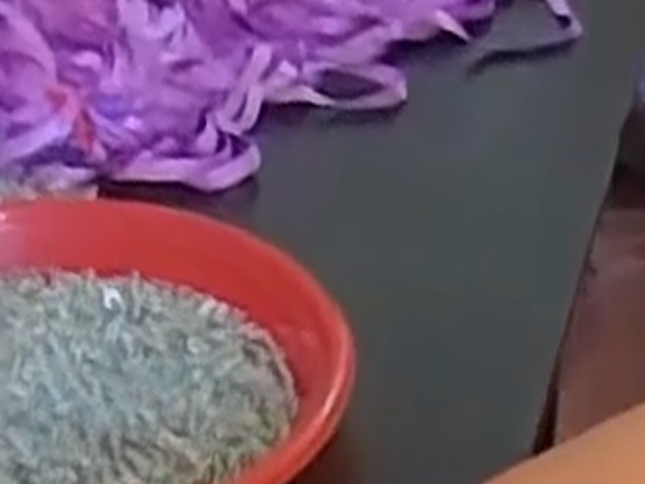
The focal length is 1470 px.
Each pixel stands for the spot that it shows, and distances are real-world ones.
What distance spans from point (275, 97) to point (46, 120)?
0.136 metres

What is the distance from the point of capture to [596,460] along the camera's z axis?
1.175ft

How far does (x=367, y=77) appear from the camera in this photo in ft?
2.576

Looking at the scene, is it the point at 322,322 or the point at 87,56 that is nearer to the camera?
the point at 322,322

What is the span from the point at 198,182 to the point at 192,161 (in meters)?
0.012

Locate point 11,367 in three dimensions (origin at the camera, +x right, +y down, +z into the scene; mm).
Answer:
(-105, 43, 493)

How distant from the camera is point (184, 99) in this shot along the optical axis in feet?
2.275

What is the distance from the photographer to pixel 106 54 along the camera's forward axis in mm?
679

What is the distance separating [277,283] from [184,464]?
0.094m

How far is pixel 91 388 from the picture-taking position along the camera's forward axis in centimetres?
49.2

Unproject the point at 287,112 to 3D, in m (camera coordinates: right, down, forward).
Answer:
(-0.018, -0.068, 0.768)

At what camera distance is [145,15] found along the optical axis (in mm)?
741

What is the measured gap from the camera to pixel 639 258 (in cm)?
190.3

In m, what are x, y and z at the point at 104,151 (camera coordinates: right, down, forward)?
(-0.101, -0.042, 0.674)

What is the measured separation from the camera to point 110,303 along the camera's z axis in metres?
0.538

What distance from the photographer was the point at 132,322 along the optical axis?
52.9 centimetres

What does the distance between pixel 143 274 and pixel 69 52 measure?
0.164 m

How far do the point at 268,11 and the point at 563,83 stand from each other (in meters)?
0.175

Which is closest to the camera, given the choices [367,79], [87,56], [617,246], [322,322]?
[322,322]

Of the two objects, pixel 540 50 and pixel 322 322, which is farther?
pixel 540 50

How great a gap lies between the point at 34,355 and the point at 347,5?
0.400 m

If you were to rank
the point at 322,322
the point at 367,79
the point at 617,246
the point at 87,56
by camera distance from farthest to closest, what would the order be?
the point at 617,246 → the point at 367,79 → the point at 87,56 → the point at 322,322
